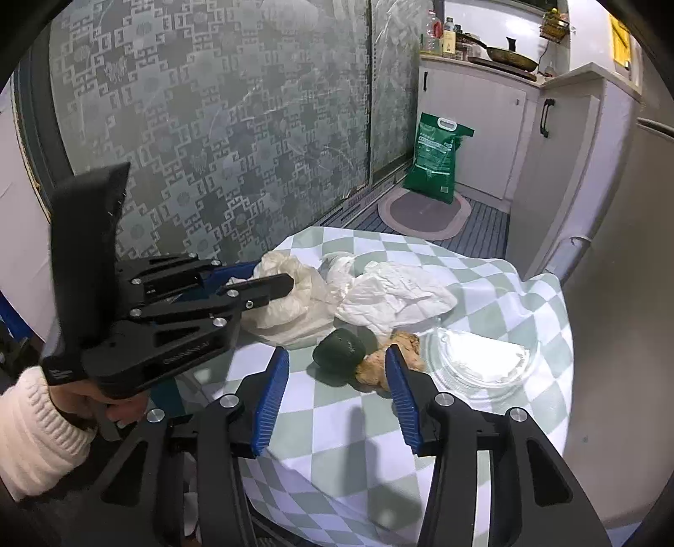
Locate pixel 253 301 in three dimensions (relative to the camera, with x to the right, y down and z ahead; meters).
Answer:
(-0.052, 0.011, 0.156)

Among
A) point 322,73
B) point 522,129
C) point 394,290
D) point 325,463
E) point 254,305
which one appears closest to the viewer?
point 325,463

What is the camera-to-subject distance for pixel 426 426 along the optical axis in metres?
0.067

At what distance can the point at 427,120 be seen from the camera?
1029mm

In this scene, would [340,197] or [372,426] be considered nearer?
[372,426]

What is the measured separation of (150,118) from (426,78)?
3.938 feet

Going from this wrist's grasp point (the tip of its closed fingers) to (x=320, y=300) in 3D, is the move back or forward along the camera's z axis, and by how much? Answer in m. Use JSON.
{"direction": "forward", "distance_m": 0.049}

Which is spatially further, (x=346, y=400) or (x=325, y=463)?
(x=346, y=400)

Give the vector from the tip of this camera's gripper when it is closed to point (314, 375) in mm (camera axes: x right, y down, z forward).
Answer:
(-16, 23, 32)

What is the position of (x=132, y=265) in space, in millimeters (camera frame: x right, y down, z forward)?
(-153, -14, 150)

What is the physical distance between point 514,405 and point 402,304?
11.1cm

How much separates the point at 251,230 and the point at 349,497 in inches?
23.73

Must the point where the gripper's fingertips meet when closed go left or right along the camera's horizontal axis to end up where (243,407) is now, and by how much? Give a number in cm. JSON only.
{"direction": "left", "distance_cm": 3.2}

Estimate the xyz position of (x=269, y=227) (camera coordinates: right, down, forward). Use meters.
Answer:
(-0.176, -0.148, 0.656)

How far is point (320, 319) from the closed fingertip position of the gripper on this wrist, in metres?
0.052

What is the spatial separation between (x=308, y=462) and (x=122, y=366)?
0.342 ft

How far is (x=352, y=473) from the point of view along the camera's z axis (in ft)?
0.359

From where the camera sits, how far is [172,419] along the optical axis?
0.213ft

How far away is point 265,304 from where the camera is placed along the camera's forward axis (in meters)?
0.161

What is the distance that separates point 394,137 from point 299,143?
72.8cm

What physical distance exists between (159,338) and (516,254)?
0.804 meters

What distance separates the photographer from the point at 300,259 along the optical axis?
0.230 m

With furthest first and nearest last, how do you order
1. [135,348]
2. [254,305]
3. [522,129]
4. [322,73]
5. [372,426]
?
[522,129] → [322,73] → [254,305] → [372,426] → [135,348]

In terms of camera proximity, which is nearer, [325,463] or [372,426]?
[325,463]

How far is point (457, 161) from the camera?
1.114 m

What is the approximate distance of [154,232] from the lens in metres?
0.388

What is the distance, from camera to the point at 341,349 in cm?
15.0
